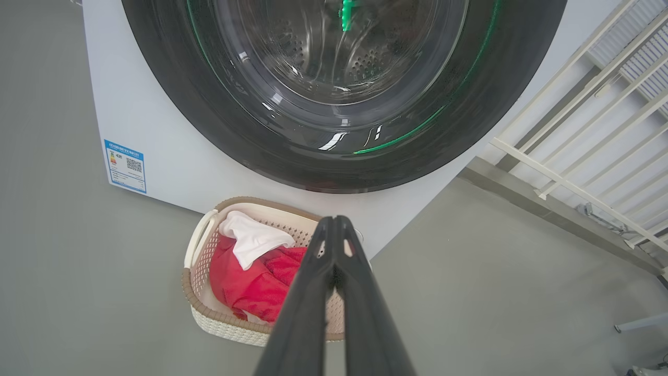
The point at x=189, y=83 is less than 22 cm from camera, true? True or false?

false

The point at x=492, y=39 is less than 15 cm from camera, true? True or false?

false

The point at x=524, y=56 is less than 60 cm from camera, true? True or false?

true

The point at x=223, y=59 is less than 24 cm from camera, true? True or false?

false

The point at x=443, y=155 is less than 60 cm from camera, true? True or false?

true

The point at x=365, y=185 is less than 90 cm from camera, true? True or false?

true

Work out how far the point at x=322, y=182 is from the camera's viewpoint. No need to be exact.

roughly 48 cm

